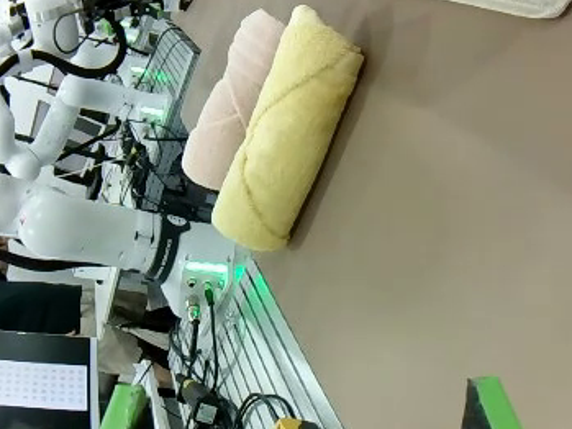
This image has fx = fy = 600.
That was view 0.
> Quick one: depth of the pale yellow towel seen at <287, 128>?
52.0 cm.
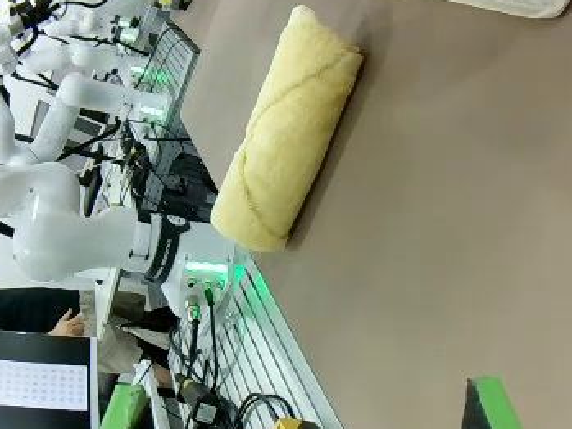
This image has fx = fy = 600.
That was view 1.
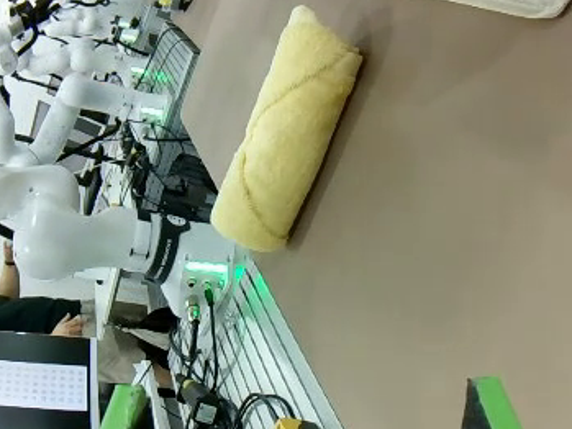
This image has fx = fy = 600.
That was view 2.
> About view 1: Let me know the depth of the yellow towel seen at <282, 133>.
52.2 cm.
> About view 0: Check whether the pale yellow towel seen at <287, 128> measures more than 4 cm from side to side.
Yes.
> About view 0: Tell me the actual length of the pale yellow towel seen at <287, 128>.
21.8 cm.
